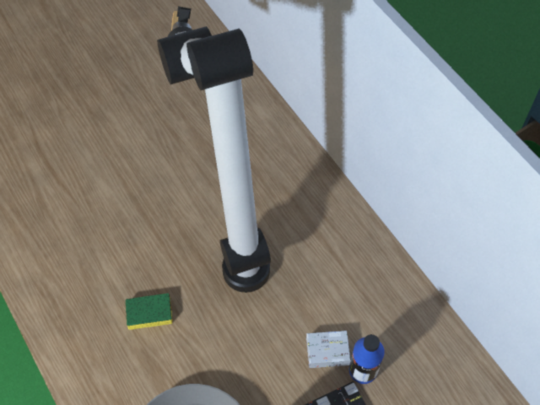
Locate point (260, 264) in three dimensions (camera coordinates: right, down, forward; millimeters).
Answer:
(-20, 128, 1643)

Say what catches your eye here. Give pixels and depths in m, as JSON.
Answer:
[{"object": "sponge", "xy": [148, 311], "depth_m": 1.662}]

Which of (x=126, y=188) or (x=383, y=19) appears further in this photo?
(x=126, y=188)

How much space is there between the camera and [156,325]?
1.67m

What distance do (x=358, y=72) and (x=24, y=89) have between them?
2.968ft

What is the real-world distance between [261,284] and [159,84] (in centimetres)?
62.4

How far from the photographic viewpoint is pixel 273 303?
66.98 inches

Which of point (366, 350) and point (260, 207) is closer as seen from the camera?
point (366, 350)

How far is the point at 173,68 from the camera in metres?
1.31

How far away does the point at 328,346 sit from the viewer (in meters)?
1.62

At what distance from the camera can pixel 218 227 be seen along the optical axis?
5.899 feet

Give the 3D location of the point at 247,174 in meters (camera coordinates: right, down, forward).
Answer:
(-0.041, -0.051, 1.447)

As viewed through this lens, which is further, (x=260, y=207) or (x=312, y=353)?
(x=260, y=207)

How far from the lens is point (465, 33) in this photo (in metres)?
3.31

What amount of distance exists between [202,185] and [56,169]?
350mm

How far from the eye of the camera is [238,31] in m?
1.24

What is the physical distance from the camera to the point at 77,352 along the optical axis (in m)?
1.64

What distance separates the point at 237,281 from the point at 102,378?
33.9 centimetres
